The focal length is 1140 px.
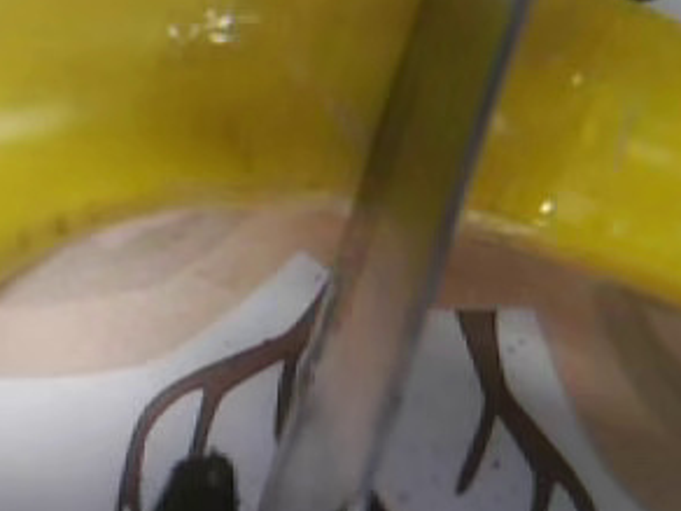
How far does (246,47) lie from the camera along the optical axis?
12.6cm

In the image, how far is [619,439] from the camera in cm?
16.3

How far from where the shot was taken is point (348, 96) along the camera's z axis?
0.127m

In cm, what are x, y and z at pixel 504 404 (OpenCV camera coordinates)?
(2.3, 2.1, 16.2)

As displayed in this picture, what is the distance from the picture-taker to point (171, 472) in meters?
0.158

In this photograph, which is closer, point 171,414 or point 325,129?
point 325,129

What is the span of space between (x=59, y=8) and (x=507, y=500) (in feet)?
0.296

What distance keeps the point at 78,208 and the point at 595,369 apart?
0.076 metres

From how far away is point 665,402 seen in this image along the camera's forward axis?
16.4 cm

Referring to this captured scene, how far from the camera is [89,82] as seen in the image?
126 millimetres

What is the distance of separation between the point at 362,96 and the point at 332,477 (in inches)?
1.68

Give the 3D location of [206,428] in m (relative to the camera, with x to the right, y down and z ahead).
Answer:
(-0.019, 0.024, 0.160)

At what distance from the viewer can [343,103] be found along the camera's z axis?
0.127 metres

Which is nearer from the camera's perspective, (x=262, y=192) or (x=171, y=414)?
(x=262, y=192)

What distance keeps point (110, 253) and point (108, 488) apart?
0.033 metres

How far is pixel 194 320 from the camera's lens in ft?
0.522

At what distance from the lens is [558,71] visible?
13.0 centimetres

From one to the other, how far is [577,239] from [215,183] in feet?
0.138

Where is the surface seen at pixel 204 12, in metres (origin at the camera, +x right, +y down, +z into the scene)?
(-0.015, -0.027, 0.126)

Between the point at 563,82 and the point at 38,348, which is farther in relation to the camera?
the point at 38,348

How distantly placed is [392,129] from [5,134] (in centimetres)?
4.4
